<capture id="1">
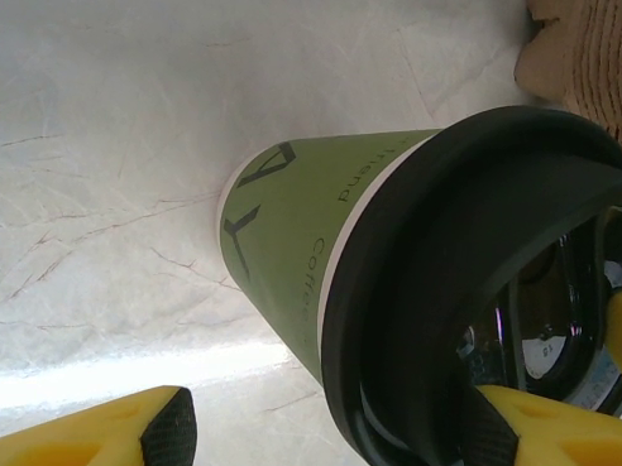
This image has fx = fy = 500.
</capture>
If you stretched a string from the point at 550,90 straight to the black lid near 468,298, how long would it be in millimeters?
187 mm

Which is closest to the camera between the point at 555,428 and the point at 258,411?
The point at 555,428

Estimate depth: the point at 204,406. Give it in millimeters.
202 mm

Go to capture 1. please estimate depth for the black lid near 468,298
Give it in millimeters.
83 mm

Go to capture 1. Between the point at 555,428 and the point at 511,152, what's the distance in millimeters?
55 mm

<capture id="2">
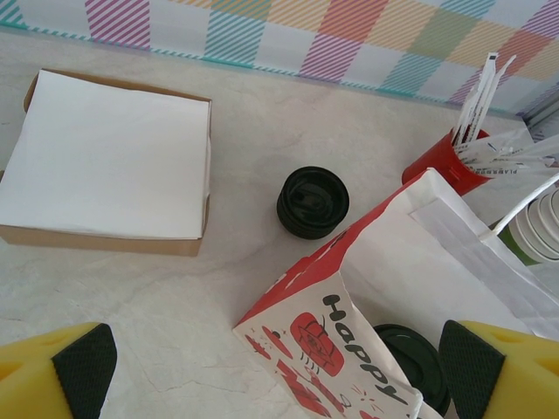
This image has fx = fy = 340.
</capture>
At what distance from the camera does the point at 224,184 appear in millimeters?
481 mm

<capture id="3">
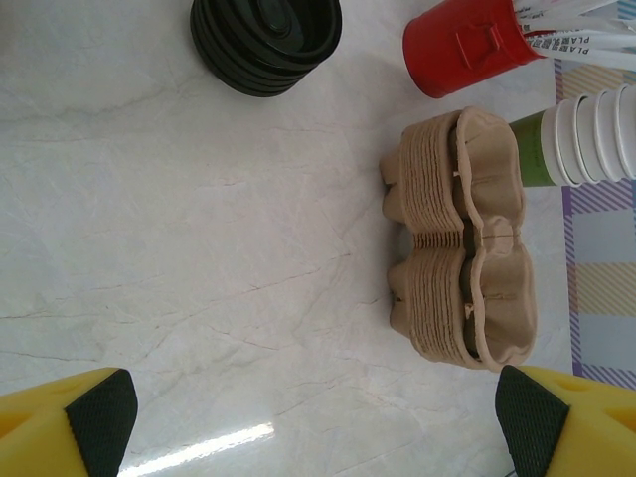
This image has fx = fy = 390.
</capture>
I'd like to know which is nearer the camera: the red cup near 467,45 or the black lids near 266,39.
The black lids

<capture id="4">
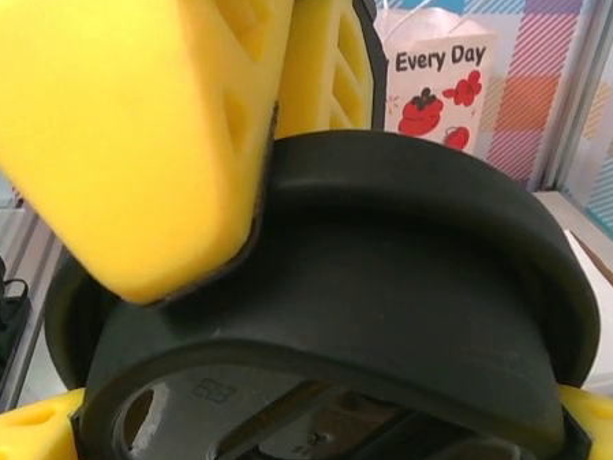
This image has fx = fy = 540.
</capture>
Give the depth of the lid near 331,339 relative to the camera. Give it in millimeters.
57 mm

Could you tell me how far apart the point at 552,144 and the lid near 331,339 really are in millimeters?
880 mm

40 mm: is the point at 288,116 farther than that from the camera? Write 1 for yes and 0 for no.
1

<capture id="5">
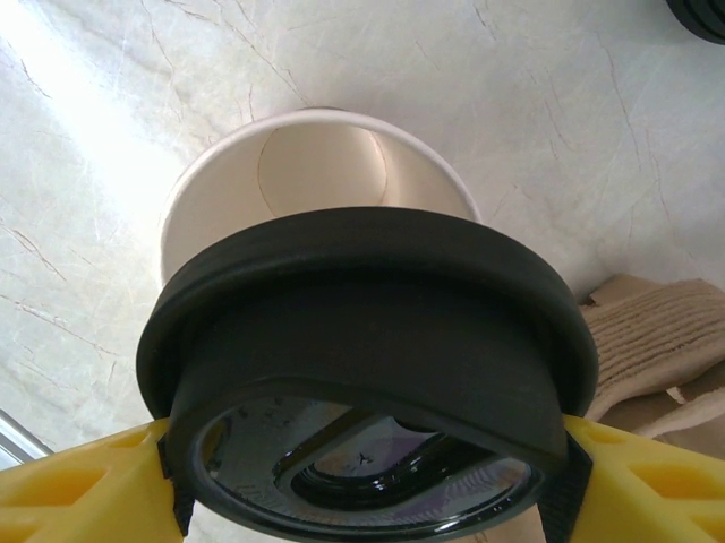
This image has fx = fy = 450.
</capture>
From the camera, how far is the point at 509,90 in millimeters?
203 mm

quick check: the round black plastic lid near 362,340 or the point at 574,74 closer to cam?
The round black plastic lid near 362,340

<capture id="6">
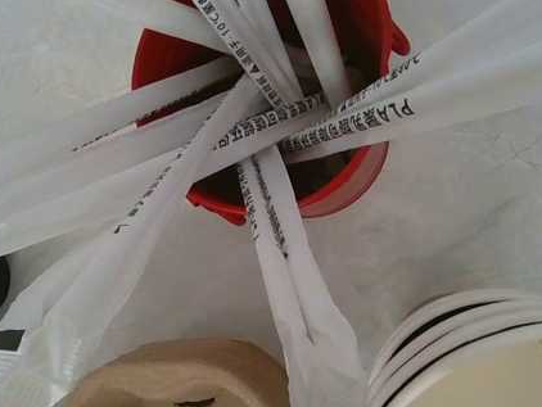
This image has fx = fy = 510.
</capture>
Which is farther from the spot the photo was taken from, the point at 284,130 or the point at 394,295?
The point at 394,295

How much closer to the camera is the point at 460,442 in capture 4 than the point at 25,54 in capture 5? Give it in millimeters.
108 mm

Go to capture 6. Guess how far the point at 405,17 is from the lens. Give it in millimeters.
283 mm

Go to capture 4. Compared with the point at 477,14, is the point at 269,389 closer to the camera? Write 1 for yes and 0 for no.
1

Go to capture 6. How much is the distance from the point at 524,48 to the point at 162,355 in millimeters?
181 mm

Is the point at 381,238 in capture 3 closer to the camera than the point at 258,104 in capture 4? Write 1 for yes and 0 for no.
0

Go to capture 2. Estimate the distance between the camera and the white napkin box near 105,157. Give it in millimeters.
387 mm

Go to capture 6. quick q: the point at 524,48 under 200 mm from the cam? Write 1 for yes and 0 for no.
1

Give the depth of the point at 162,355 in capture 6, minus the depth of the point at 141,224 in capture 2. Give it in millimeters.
-146 mm

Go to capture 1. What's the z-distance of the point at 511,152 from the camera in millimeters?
101 mm

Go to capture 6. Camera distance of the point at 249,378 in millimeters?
205 mm

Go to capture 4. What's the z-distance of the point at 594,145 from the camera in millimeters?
778 mm

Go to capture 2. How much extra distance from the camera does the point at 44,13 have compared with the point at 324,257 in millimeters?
260 mm

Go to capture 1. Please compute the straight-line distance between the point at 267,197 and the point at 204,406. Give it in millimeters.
101 mm

